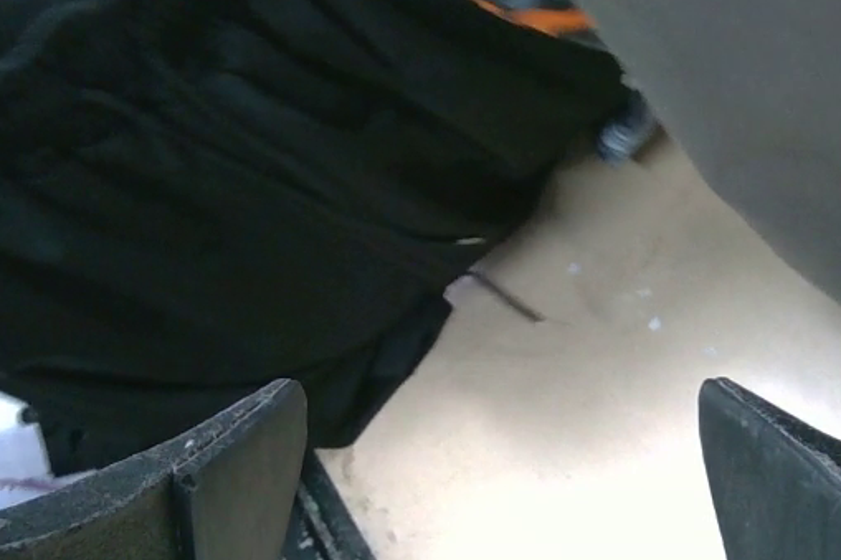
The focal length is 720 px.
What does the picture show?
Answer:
A blurry close-up shows dark, crumpled fabric on a pale tan surface, with gripper fingers at the bottom edges and a grey shape at the upper right.
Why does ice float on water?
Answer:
Ice is less dense than liquid water, because water expands as it freezes.
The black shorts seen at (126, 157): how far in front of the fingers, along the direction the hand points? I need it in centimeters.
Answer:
14.7 centimeters.
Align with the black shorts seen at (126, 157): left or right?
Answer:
Left.
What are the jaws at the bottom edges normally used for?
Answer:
They are used for grasping and holding objects.
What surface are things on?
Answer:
They are on a pale tan surface with a few small white specks.
